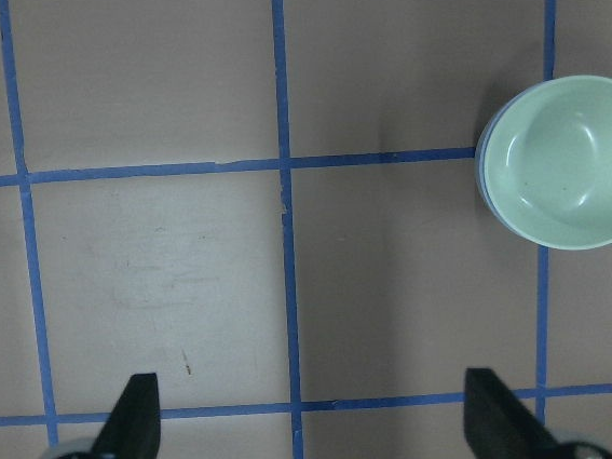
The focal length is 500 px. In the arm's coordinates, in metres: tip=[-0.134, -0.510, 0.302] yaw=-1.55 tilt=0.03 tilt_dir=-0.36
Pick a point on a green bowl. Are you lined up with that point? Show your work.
Green bowl: at (543, 151)
Going straight down, the gripper lands at: (281, 234)
Offset right in the image ≈ 0.235 m
Offset up in the image ≈ 0.072 m
Image right, in the arm's axes = (cos(yaw), sin(yaw)) = (cos(-1.55), sin(-1.55)) = (0.021, -1.000)
Image up, in the arm's axes = (-sin(yaw), cos(yaw)) = (1.000, 0.021)
Move = offset right × image right + offset up × image up = 0.235 × (0.021, -1.000) + 0.072 × (1.000, 0.021) = (0.077, -0.233) m
Goal = tip + move = (-0.134, -0.510) + (0.077, -0.233) = (-0.057, -0.743) m
Length of the move = √(0.077² + (-0.233)²) = 0.245 m
Lined up (within 0.02 m)? 0.245 ≥ 0.02, so no
